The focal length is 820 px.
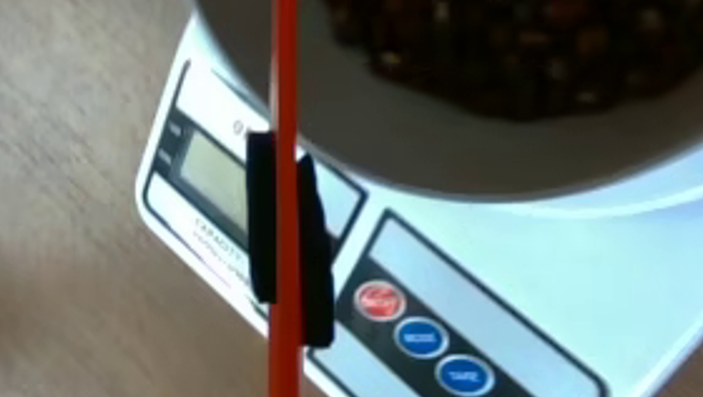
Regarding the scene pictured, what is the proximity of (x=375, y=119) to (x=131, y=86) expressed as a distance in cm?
14.1

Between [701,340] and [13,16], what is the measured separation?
0.26 m

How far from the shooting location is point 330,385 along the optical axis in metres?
0.23

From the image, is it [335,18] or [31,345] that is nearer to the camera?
[335,18]

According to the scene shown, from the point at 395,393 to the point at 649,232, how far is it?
8.2 centimetres

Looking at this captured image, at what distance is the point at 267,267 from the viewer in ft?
0.35

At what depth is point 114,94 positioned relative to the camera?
0.28m

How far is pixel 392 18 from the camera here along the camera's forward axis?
16.9 centimetres

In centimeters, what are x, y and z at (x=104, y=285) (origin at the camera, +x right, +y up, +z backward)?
(-9.2, -3.2, -29.7)

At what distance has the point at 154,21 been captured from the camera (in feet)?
0.87

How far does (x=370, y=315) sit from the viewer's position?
219 millimetres

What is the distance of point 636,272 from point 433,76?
0.06 m

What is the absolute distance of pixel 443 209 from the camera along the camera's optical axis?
0.20 metres

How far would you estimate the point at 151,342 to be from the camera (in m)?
0.29

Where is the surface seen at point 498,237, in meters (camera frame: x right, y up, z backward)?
(0.034, -0.009, -0.192)

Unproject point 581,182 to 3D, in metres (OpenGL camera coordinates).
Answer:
(0.036, 0.003, -0.130)

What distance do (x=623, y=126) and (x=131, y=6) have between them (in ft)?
0.60

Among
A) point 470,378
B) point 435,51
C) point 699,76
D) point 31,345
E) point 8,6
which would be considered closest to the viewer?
point 699,76

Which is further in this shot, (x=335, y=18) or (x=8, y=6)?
(x=8, y=6)

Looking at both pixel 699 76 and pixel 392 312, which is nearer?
pixel 699 76

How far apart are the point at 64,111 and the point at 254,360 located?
0.382ft

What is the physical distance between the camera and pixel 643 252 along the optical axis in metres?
0.18

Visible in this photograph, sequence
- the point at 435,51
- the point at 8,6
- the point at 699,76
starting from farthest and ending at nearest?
1. the point at 8,6
2. the point at 435,51
3. the point at 699,76
